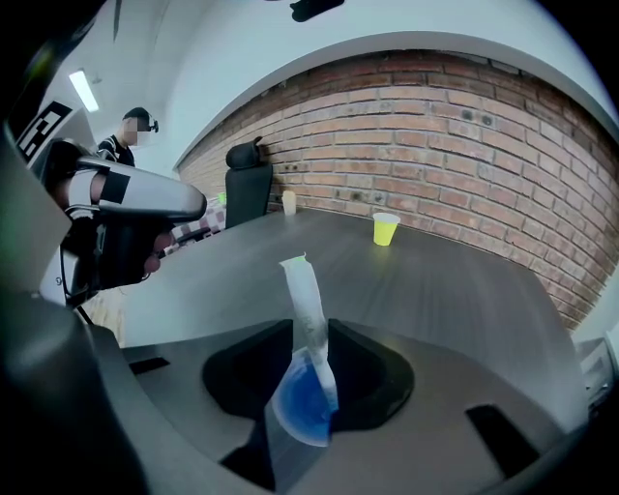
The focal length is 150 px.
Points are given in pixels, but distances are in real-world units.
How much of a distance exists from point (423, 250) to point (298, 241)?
1.181ft

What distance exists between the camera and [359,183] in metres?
0.532

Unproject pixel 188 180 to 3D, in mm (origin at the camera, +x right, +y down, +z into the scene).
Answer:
(-2097, -1201, 1985)

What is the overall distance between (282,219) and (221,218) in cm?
69.1

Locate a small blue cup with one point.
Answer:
(302, 393)

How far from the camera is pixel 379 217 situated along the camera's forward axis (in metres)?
0.374

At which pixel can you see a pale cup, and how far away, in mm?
[287,201], 622 mm

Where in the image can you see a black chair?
(249, 187)

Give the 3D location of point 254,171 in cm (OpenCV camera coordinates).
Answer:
(-28.7, -41.4, 70.1)

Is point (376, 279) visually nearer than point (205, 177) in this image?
Yes

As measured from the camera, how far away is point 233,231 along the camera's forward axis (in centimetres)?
51.5

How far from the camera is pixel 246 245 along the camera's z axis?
42.0 centimetres

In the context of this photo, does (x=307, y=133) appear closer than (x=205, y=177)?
Yes

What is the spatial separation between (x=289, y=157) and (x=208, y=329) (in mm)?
769

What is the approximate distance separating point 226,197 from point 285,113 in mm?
646

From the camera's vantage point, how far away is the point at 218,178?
1.226 m

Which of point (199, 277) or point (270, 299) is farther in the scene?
point (199, 277)

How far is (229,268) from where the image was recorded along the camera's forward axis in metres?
0.323

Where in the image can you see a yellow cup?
(384, 227)

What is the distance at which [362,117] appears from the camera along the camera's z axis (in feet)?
1.343

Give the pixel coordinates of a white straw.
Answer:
(304, 296)

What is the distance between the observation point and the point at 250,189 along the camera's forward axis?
74.4cm
